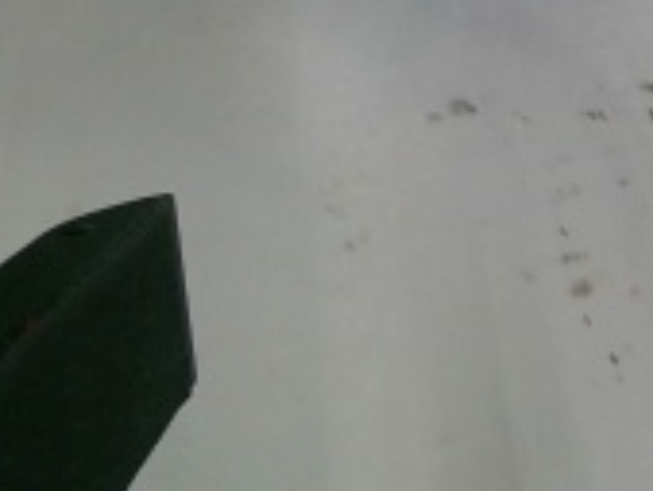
1. Of point (x=183, y=32) and point (x=21, y=268), which lies nearer to the camera?
point (x=21, y=268)
2. Calculate the distance from point (x=183, y=32) to point (x=380, y=106). (in inches) Just the number.
3.1
3. What's the distance from my viewpoint to point (x=403, y=187)? (in inches) Just the number.
10.2
4. Of point (x=380, y=106) and point (x=241, y=388), is the latter farther from the camera? Write 1 for yes and 0 for no.
0
